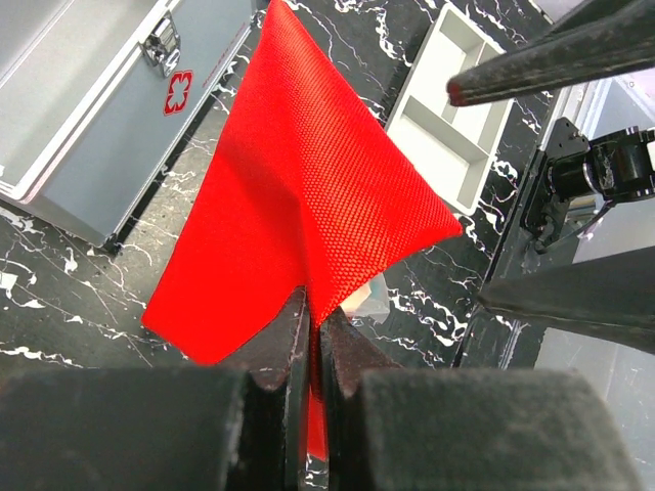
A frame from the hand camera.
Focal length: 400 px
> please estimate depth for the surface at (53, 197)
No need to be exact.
22 centimeters
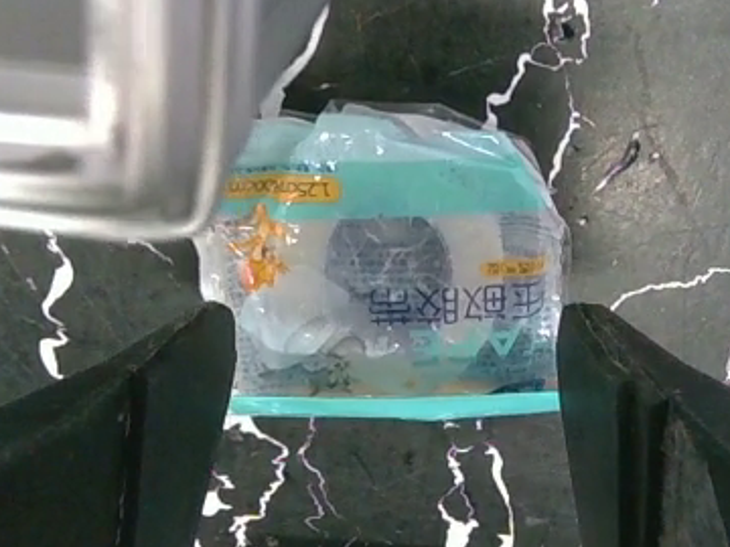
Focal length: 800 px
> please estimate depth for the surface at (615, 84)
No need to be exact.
15 centimeters
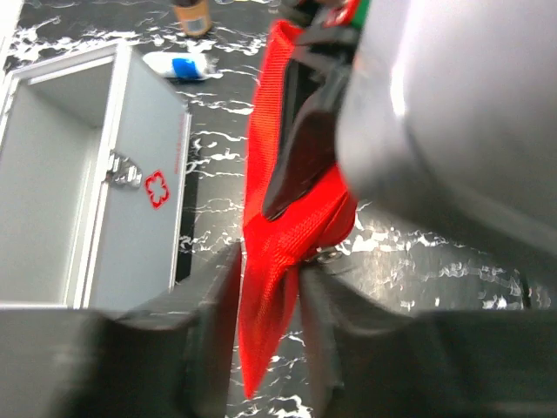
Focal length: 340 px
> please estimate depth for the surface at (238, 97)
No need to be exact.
48 centimeters
